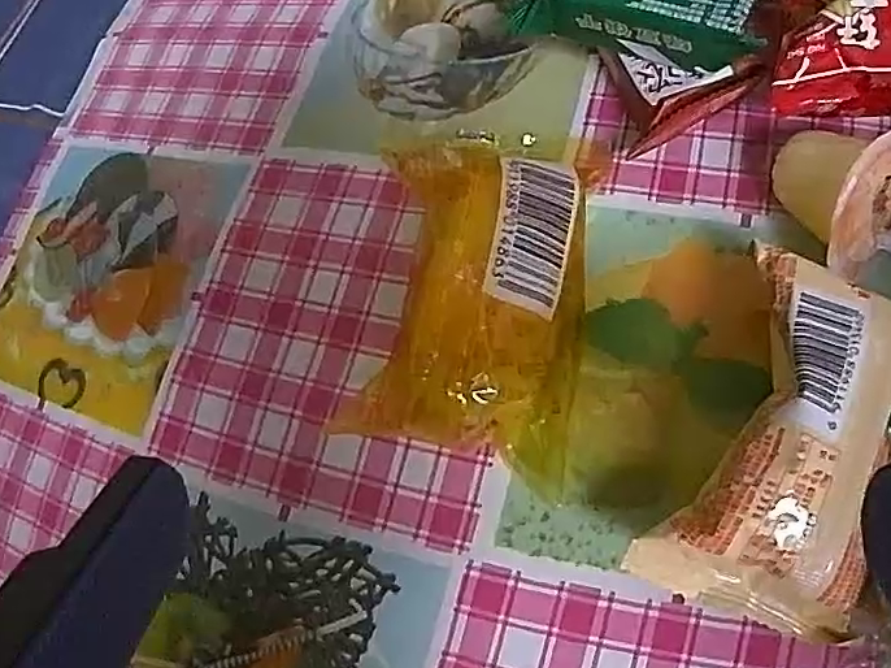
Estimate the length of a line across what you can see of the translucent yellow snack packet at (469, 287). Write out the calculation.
True size ≈ 8.6 cm
Opposite edges: (442, 444), (494, 146)
Size in the image = √((494 − 442)² + (444 − 146)²) = 303 px
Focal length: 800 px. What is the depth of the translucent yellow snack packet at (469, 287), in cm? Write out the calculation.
Depth = focal length × true size / size in the image = 800 × 8.6 / 303 = 22.7 cm
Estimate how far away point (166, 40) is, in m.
0.359
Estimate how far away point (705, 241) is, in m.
0.255
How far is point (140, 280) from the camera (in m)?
0.293
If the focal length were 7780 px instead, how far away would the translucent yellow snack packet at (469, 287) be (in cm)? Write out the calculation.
Depth = focal length × true size / size in the image = 7780 × 8.6 / 303 = 220.8 cm
